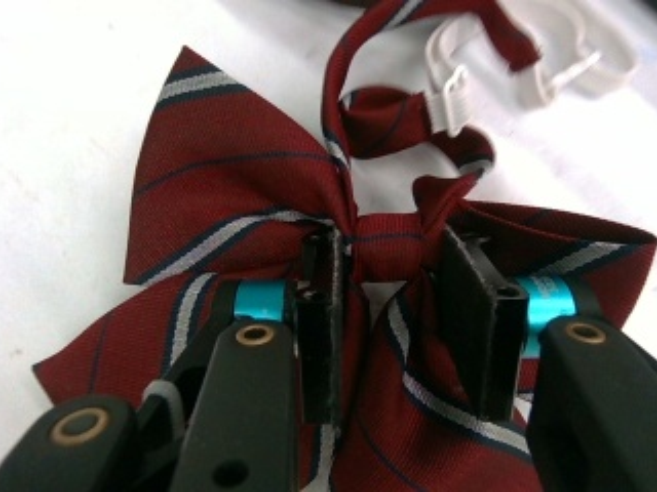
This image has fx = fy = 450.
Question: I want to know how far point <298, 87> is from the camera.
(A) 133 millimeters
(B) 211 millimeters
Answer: A

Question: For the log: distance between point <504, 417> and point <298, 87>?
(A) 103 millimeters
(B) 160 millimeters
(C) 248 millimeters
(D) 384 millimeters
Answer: A

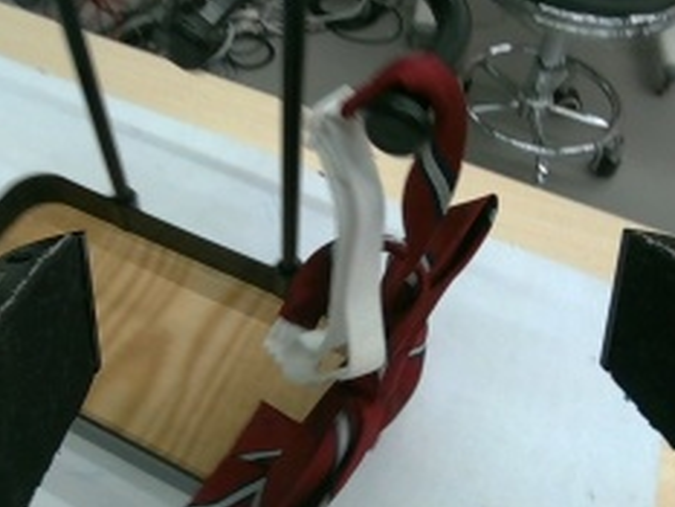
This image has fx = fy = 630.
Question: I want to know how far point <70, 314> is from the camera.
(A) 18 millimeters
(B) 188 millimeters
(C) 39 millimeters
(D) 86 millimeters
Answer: D

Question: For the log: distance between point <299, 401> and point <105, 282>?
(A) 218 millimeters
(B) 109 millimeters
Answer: B

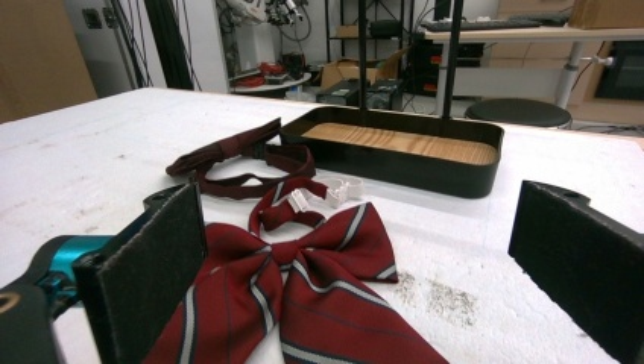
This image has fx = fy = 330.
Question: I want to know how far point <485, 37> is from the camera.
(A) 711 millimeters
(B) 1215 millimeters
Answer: B

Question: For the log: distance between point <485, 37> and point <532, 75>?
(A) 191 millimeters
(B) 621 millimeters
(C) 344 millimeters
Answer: B

